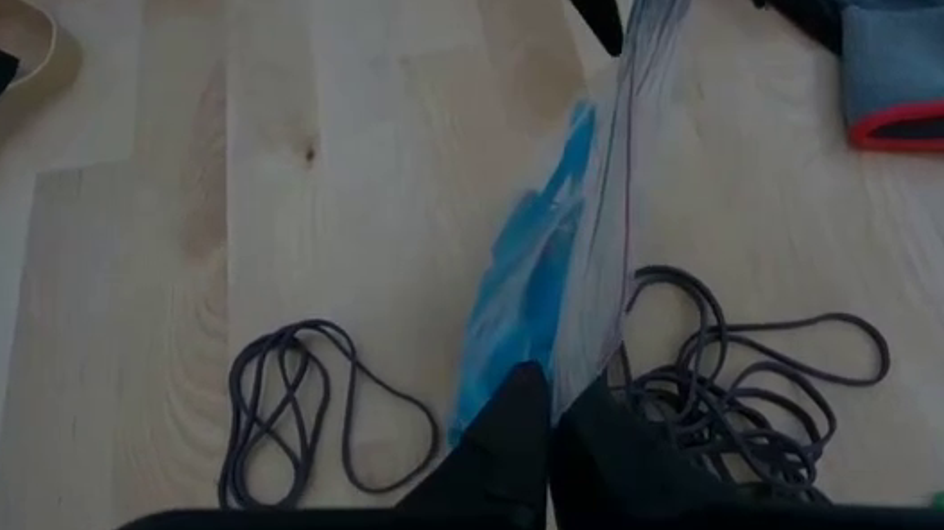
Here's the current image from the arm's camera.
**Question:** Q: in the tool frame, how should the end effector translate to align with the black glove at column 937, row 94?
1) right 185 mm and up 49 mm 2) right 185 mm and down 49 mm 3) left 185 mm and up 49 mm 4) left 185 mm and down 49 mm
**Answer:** 1

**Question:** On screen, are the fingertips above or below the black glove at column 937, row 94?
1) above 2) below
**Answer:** 2

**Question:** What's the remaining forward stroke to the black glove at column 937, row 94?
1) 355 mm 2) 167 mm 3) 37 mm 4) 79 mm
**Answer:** 2

